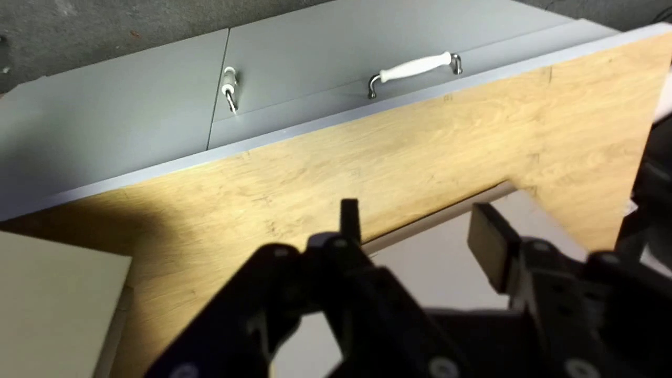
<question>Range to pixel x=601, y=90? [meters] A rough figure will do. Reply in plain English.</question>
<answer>Looking through the camera, pixel x=601, y=90 is about 0.51 m away.</answer>
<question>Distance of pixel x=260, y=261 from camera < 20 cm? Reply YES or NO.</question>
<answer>YES.</answer>
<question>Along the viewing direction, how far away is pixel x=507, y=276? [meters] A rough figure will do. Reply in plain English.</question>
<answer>Pixel x=507, y=276 is at a depth of 0.13 m.</answer>
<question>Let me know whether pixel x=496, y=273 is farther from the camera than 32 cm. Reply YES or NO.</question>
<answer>NO.</answer>
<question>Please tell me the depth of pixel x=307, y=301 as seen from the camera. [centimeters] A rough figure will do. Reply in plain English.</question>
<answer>Measured from the camera, pixel x=307, y=301 is 12 cm away.</answer>
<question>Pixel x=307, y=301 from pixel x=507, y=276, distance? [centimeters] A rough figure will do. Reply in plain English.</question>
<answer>The 3D distance between pixel x=307, y=301 and pixel x=507, y=276 comes to 7 cm.</answer>
